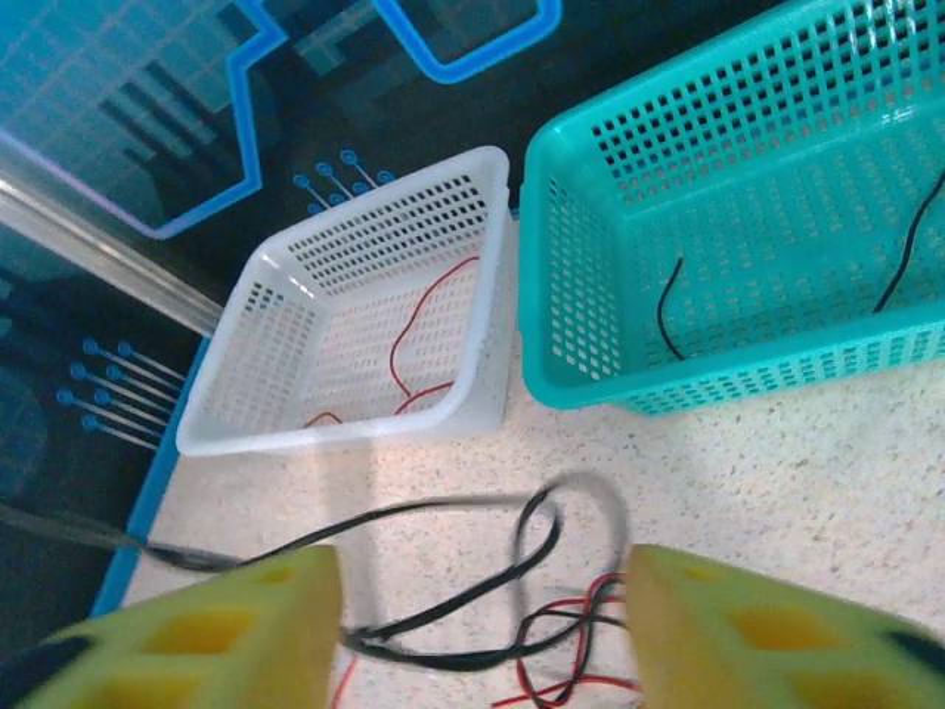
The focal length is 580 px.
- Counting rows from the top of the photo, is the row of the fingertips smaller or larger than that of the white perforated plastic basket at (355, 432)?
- The row number is larger for the fingertips.
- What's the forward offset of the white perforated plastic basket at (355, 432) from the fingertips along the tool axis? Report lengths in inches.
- It's 11 inches.
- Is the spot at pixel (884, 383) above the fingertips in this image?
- Yes.
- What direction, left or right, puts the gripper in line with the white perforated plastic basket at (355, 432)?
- Hmm, left.
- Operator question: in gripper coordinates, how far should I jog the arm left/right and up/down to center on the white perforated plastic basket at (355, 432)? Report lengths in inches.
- The gripper should go 3 inches to the left and 6 inches down.
